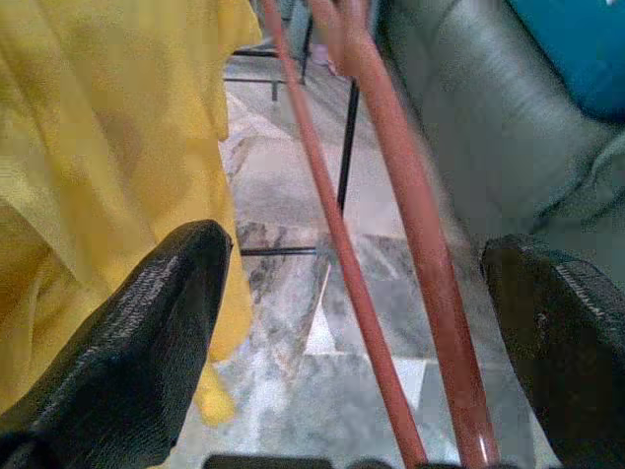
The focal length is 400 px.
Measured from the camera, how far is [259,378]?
779 mm

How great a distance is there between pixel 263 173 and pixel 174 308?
1.022 m

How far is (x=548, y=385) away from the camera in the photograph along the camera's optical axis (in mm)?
76

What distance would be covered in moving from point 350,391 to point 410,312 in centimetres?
22.8

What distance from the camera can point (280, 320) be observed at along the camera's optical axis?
853 mm

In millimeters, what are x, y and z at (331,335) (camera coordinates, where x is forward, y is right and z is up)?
(850, 40, -213)

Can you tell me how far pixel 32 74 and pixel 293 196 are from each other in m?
0.917

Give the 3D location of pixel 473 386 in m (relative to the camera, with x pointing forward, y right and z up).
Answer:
(0.094, 0.038, -0.036)

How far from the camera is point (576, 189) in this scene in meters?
0.608

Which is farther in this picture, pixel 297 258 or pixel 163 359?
pixel 297 258

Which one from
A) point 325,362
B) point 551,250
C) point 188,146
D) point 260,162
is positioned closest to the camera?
point 551,250

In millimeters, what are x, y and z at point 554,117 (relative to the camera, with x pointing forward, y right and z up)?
(652, 395, 191)

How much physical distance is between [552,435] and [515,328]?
0.021 m

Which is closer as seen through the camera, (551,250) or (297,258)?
(551,250)

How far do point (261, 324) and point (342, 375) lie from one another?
0.195 metres

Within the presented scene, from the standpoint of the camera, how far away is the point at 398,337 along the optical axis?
2.860 feet

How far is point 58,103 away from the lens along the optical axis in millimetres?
134

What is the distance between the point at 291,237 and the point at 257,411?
0.393 m

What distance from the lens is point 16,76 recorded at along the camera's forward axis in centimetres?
12.6

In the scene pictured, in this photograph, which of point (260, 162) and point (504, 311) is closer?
point (504, 311)

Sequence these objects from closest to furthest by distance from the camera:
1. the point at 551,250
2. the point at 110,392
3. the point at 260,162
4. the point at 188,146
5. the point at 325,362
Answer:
the point at 110,392
the point at 551,250
the point at 188,146
the point at 325,362
the point at 260,162

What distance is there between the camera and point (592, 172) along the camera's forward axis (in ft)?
1.879

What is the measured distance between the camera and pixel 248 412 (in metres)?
0.741
